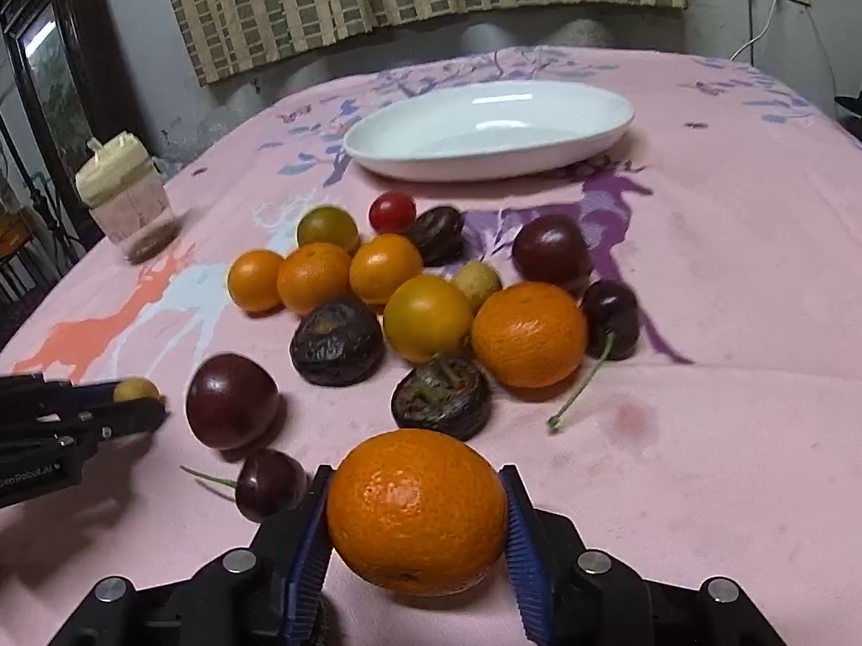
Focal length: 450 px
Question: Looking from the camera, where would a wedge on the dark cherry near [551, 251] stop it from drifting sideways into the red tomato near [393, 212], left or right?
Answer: Left.

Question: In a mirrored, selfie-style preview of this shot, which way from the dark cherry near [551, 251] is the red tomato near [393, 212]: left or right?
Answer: Right.

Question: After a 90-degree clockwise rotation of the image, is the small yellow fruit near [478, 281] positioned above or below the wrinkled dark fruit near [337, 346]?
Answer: Below.

